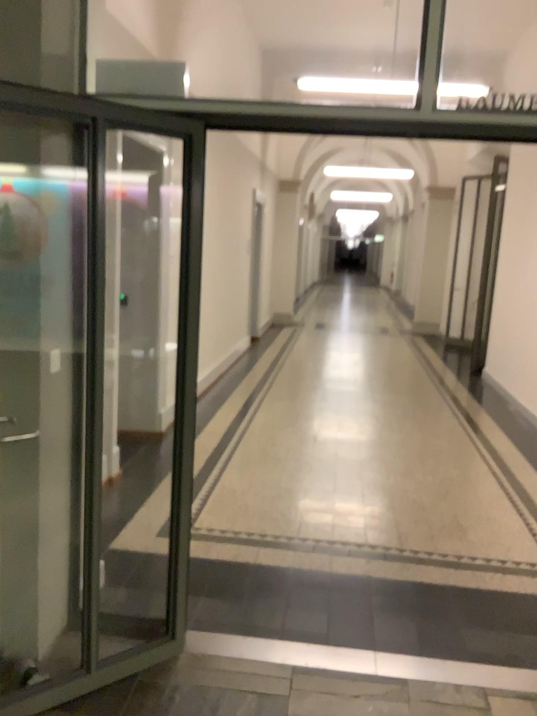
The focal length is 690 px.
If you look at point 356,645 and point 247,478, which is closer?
point 356,645

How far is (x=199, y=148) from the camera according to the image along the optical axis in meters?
2.49

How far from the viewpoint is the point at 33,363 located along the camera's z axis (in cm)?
251

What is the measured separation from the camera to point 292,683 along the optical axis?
8.73 ft

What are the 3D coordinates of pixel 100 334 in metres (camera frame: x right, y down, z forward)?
(-0.57, -0.08, 2.35)

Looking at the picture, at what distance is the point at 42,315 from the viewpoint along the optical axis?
8.22 ft

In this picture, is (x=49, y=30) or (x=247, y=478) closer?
(x=49, y=30)

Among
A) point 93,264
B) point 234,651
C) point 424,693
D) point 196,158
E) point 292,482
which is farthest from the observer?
point 292,482

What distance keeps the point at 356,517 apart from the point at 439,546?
56 cm

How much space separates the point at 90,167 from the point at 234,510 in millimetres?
2586

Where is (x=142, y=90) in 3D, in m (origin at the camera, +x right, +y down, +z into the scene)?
(-0.49, -1.03, 2.65)

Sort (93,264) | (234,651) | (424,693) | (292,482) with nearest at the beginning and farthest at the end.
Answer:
1. (93,264)
2. (424,693)
3. (234,651)
4. (292,482)

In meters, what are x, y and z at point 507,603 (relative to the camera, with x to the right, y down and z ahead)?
(1.16, 1.19, 3.34)

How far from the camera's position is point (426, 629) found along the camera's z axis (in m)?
3.08

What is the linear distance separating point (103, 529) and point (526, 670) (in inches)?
77.6

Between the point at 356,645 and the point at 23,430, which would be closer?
the point at 23,430

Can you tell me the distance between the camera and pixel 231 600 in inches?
127

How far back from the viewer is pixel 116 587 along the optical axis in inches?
127

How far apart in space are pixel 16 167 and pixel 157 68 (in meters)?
0.84

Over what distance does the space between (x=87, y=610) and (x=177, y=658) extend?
1.57 ft

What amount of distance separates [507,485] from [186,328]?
3179mm

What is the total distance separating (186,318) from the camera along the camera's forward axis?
2633 millimetres

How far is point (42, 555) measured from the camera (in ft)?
8.81
